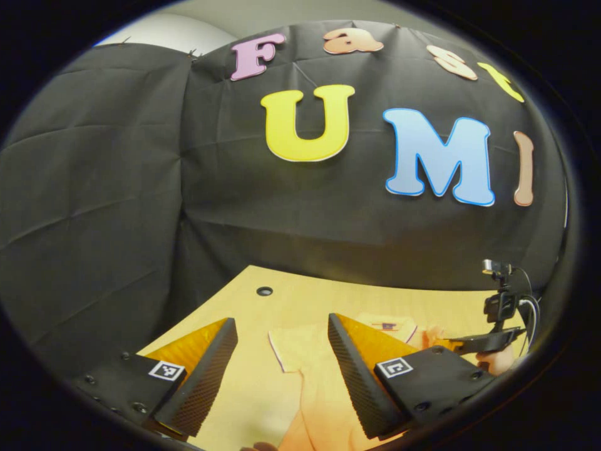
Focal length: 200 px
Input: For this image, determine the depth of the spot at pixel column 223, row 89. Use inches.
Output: 29.0
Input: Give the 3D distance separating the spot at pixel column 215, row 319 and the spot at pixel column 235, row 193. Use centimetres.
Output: 54.6
